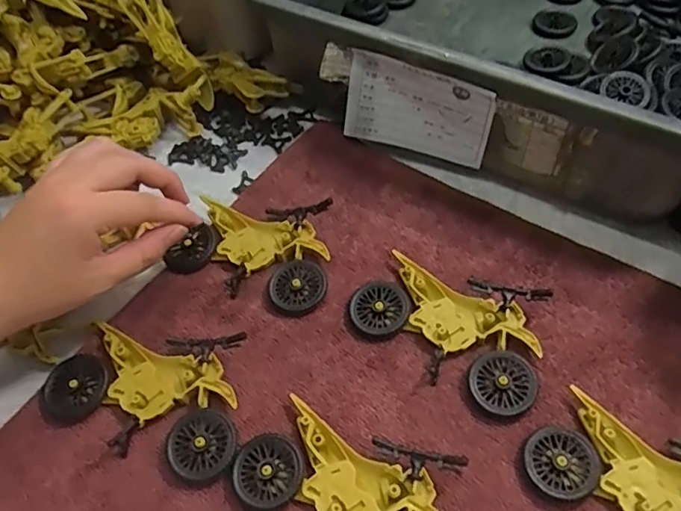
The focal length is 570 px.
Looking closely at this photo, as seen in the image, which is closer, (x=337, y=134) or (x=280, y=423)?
(x=280, y=423)

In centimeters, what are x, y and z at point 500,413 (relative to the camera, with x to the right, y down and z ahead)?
(8.8, 8.7, 31.2)

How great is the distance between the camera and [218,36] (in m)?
0.514

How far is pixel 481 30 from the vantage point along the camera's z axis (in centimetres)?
52.5

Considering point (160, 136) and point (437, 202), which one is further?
point (160, 136)

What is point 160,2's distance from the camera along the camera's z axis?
1.537 feet

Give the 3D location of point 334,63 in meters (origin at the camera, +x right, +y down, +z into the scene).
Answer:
(-0.004, -0.137, 0.403)

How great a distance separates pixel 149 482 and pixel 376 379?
137 mm

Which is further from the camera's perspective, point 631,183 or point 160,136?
point 160,136

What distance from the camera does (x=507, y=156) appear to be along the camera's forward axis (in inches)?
15.83

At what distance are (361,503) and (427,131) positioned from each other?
0.839 feet

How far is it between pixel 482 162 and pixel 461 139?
24mm

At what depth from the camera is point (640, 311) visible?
0.346 metres

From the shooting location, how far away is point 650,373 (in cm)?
32.3

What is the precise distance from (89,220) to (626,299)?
319mm

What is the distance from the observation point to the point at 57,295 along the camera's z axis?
12.00 inches

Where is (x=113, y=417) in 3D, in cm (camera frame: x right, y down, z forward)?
(-13.2, 9.4, 32.8)

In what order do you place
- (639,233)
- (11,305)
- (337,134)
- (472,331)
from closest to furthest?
1. (11,305)
2. (472,331)
3. (639,233)
4. (337,134)

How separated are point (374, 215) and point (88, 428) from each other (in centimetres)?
22.6

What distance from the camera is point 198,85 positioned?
455 millimetres

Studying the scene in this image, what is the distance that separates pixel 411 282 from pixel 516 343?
0.073 meters

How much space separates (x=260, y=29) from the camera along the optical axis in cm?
47.9

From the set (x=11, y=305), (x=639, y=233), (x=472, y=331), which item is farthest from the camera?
(x=639, y=233)
